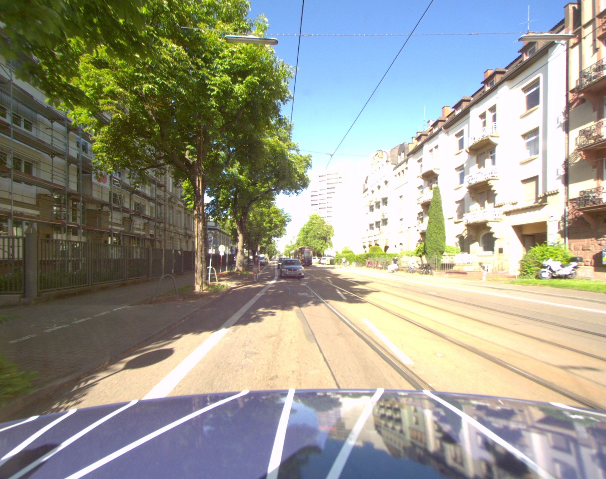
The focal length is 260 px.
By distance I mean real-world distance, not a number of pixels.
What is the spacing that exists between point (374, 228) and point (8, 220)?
4773 cm

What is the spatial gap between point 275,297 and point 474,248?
22429 mm

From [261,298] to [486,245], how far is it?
23210 mm

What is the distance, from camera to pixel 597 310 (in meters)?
8.75

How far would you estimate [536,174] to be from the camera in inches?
790

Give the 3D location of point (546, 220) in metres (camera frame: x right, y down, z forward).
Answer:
(16.58, -1.18, 18.80)

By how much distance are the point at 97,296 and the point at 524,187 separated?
28.1 m

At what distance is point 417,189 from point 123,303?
36014 mm

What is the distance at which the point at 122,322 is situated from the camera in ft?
21.3

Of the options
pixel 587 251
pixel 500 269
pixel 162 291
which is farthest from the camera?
pixel 500 269

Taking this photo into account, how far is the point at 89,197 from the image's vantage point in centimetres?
1671

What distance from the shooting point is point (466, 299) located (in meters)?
10.4

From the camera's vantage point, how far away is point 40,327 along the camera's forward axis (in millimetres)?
5700

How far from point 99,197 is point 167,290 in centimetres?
1229

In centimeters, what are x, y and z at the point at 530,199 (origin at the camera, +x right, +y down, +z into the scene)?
(1687, -290, 2057)

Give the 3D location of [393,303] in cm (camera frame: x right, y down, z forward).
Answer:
(315, 228, 923)

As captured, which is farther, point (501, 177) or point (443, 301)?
point (501, 177)

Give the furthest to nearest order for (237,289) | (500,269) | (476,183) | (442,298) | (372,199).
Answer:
(372,199) → (476,183) → (500,269) → (237,289) → (442,298)

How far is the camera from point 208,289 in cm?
1123

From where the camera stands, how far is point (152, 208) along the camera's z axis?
28107mm

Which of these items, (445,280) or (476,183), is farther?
(476,183)

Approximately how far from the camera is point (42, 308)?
7497mm
